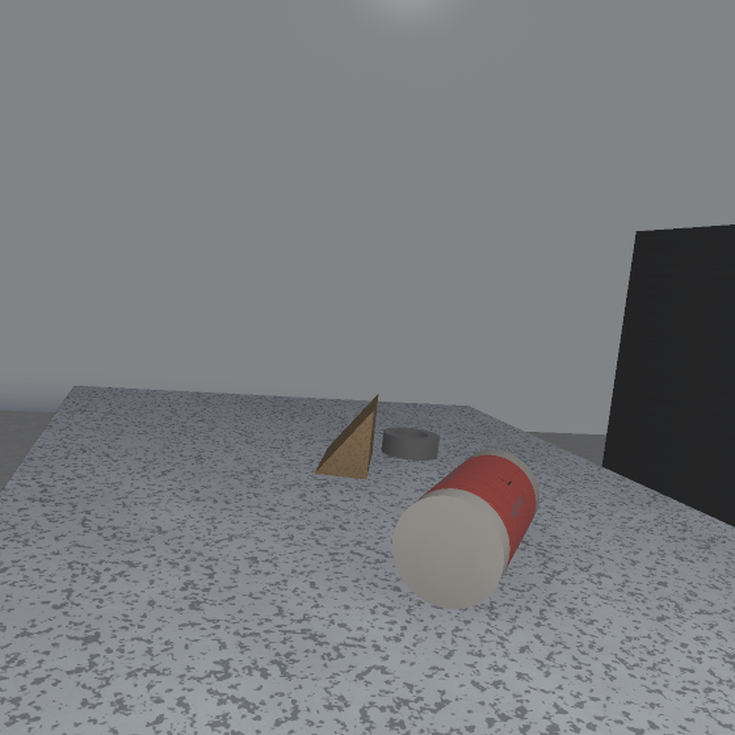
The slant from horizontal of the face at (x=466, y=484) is 0 degrees.
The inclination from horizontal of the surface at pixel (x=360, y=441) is 90 degrees.
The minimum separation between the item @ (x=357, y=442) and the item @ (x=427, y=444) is 0.01 m.
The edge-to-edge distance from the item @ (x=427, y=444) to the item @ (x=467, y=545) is 0.13 m.
